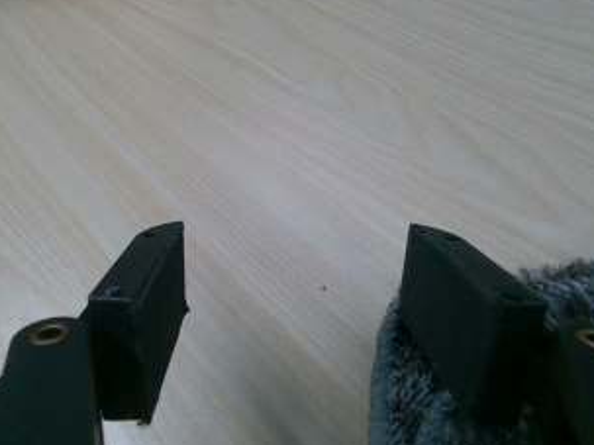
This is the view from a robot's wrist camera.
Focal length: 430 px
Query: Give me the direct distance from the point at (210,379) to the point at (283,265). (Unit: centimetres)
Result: 4.7 centimetres
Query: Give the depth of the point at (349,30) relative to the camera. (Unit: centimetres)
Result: 24.2 centimetres
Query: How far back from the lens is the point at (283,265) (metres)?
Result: 0.156 metres
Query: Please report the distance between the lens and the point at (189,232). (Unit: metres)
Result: 0.163 metres
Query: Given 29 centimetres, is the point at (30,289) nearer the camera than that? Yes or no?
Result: yes
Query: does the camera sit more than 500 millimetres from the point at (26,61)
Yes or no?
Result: no
